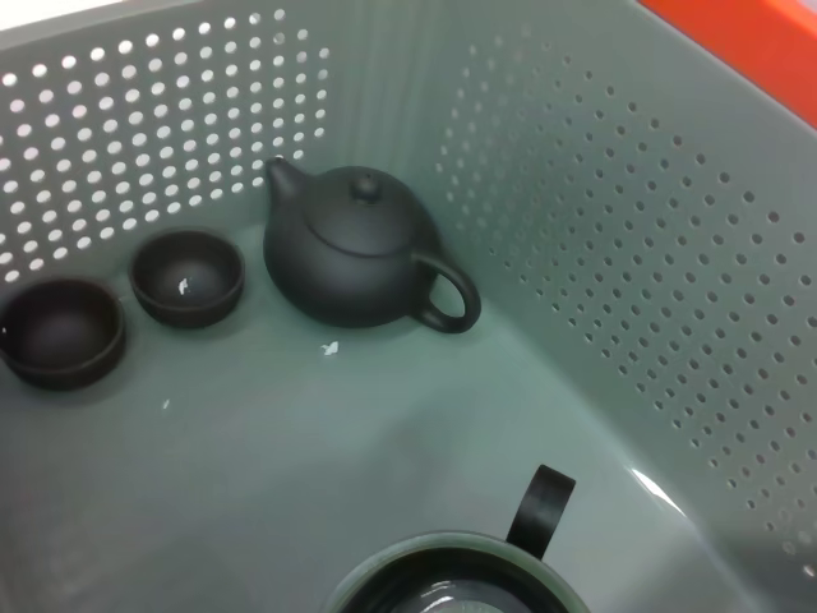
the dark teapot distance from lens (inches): 13.0
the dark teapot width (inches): 3.2
